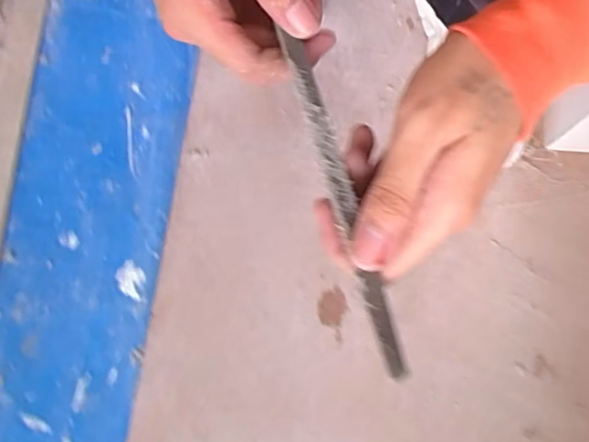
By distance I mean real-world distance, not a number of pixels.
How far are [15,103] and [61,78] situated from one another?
0.057m

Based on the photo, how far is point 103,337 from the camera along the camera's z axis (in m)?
0.608

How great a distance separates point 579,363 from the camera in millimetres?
507

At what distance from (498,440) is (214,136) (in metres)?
0.419

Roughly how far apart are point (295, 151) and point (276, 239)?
0.095 m

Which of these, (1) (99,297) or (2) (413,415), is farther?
(1) (99,297)

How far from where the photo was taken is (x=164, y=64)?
631 mm

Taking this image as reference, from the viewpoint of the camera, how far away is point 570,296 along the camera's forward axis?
0.518 metres

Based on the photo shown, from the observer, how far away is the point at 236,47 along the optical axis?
0.242 metres

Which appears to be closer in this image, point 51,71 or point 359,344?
point 359,344

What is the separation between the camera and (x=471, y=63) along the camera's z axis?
194mm

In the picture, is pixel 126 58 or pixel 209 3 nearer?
pixel 209 3

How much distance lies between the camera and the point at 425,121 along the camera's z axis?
193 mm

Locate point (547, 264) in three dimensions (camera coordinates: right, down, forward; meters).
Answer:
(0.257, 0.045, 0.524)

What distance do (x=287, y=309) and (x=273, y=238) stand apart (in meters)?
0.073

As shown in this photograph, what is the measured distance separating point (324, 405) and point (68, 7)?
54.3cm

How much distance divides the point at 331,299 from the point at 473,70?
385mm

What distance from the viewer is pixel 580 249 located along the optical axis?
1.714 ft

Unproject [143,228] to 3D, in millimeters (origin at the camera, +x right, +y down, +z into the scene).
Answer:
(-160, 7, 620)

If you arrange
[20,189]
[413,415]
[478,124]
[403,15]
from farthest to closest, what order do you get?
[20,189]
[403,15]
[413,415]
[478,124]

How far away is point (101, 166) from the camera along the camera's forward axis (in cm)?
63.9

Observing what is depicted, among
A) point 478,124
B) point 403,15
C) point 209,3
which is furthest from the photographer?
point 403,15

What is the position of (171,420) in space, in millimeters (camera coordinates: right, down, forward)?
(-115, 190, 559)
